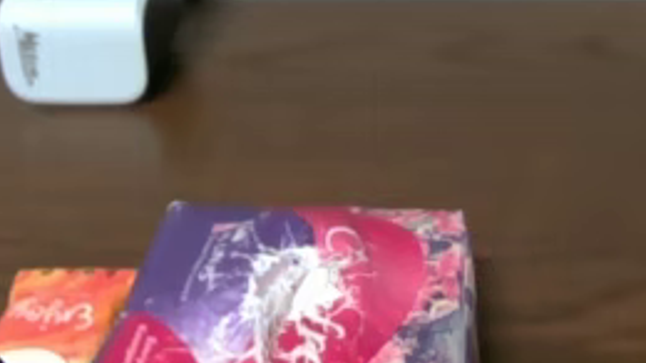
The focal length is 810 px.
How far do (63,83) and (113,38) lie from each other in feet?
0.151

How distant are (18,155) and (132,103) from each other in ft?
0.235

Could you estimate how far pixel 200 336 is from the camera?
0.842ft

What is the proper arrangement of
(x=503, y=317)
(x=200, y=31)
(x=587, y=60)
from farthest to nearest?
(x=200, y=31) > (x=587, y=60) > (x=503, y=317)

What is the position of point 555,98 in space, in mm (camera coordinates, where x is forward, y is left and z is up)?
(466, -138, 49)

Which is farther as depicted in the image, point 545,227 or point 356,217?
point 545,227

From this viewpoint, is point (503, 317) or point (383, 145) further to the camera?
point (383, 145)

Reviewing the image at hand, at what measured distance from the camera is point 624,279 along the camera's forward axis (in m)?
0.341

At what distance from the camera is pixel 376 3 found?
0.591 metres

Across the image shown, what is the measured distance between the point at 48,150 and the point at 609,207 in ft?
0.985

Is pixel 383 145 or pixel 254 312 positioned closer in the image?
pixel 254 312

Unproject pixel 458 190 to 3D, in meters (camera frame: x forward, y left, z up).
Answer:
(0.402, -0.069, -0.004)

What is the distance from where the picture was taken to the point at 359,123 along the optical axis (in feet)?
1.506

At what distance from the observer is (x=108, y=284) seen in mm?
315

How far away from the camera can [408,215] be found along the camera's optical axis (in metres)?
0.306

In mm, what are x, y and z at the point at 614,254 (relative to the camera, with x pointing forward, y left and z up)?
(353, -131, -33)

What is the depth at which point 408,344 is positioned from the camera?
0.249 m

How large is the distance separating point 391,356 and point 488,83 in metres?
0.278

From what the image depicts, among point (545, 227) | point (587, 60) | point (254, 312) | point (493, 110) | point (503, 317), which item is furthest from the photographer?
point (587, 60)

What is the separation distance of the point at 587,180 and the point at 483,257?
0.080 meters

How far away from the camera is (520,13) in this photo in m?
0.562

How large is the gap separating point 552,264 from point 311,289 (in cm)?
13.7

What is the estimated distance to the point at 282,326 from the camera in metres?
0.253
